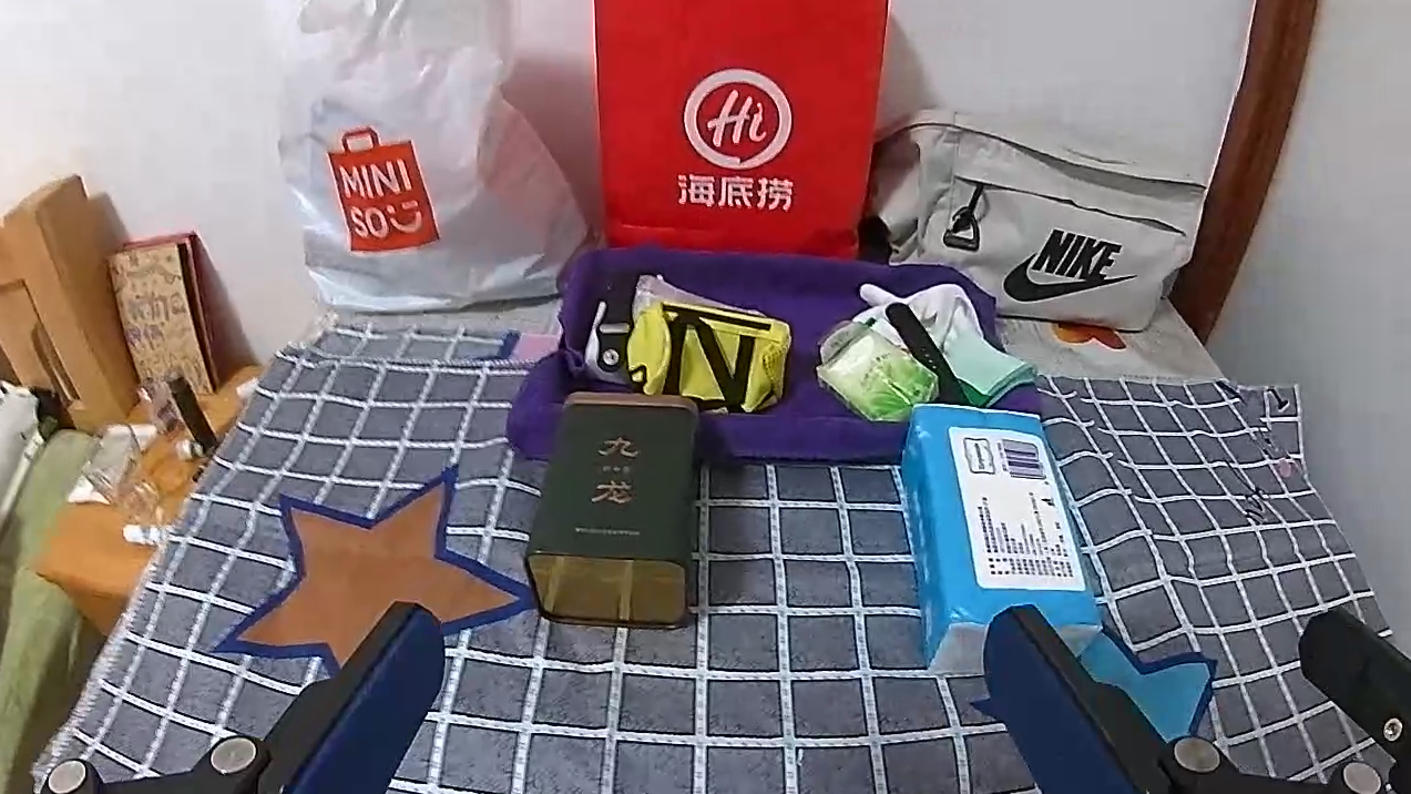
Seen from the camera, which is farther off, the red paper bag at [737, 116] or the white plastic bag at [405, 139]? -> the red paper bag
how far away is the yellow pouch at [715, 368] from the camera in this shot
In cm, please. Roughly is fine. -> 47 centimeters
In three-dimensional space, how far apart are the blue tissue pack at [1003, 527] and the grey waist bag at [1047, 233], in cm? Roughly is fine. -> 34 centimeters
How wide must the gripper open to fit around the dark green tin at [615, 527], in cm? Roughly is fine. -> 8 centimeters
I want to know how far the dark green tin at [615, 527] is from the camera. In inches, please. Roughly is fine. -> 13 inches
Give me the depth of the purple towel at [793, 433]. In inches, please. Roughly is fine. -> 17 inches
